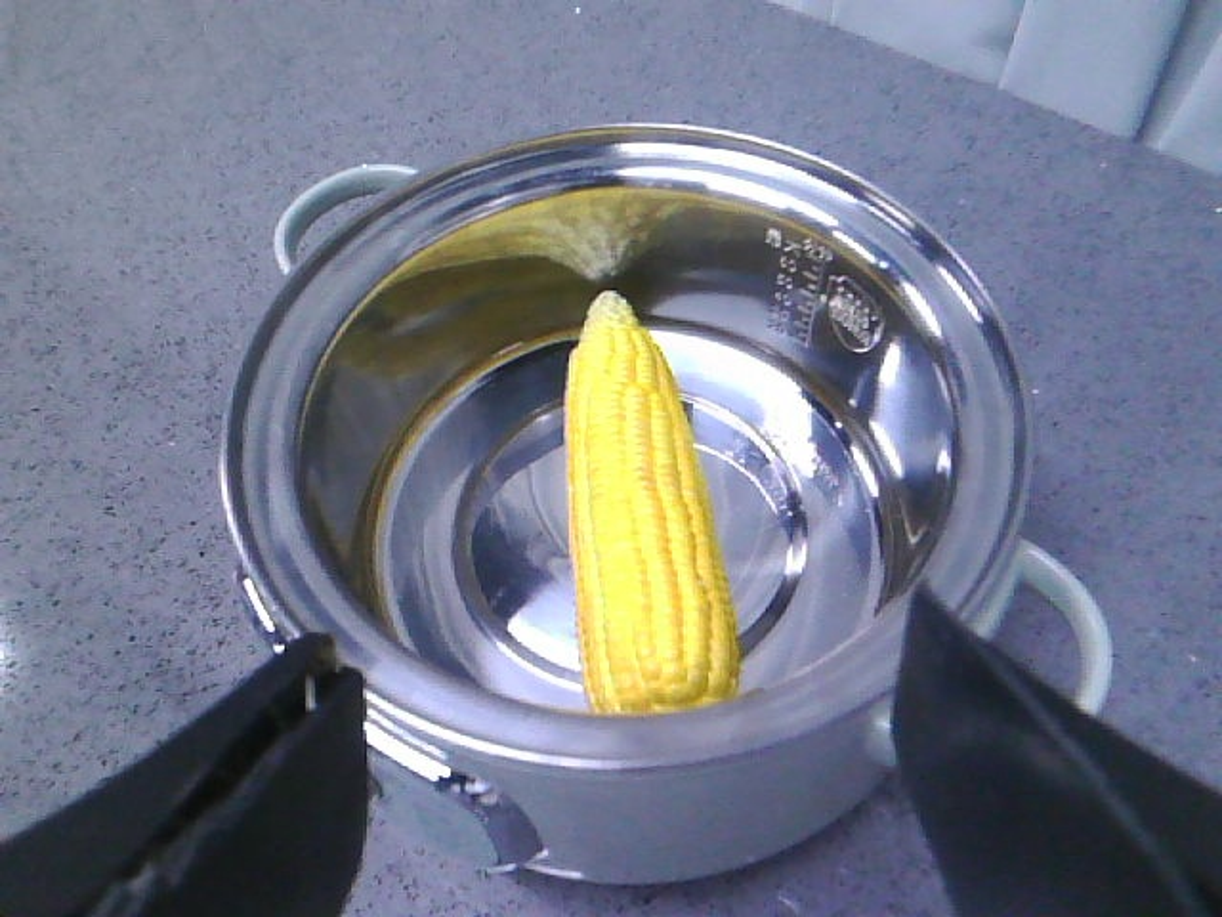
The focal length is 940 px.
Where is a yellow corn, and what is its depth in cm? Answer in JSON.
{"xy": [640, 518], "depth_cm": 30.0}
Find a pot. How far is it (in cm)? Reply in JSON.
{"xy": [955, 365], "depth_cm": 28.7}
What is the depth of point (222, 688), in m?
0.37
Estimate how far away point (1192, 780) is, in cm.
7.7
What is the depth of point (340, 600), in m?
0.25
